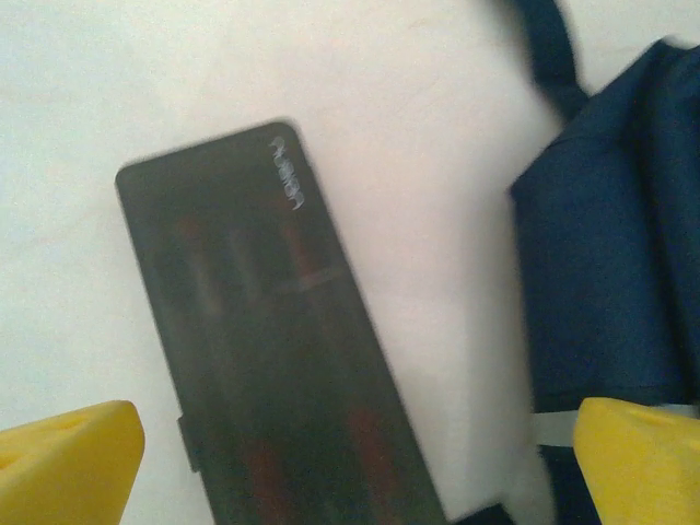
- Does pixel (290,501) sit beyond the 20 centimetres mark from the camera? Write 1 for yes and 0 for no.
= 0
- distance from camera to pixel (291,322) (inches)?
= 5.7
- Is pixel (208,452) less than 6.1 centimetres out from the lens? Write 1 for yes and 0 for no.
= 0
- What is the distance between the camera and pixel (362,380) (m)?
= 0.142
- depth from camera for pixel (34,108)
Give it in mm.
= 175
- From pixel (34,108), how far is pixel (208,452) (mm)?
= 155
